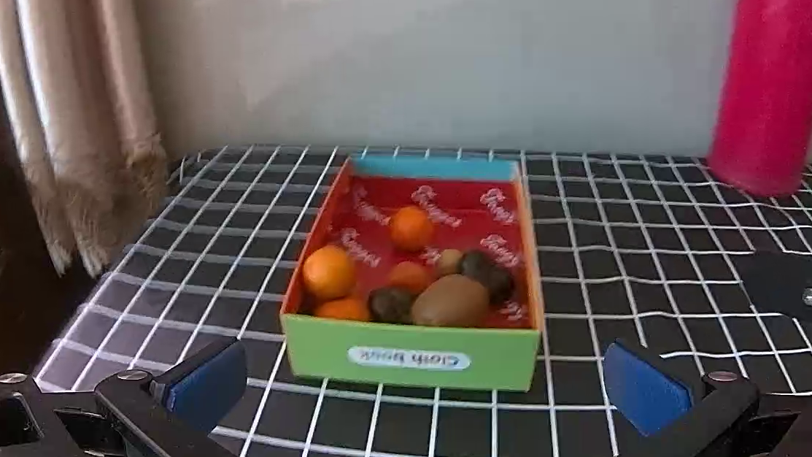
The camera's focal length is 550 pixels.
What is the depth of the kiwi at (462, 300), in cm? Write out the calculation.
True size ≈ 5.2 cm
Opposite edges: (415, 300), (489, 300)
Size in pixels = 489 − 415 = 74 px
Depth = focal length × true size / size in pixels = 550 × 5.2 / 74 = 38.6 cm
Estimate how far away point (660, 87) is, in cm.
64.1
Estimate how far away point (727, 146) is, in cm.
59.6
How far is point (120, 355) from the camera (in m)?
0.369
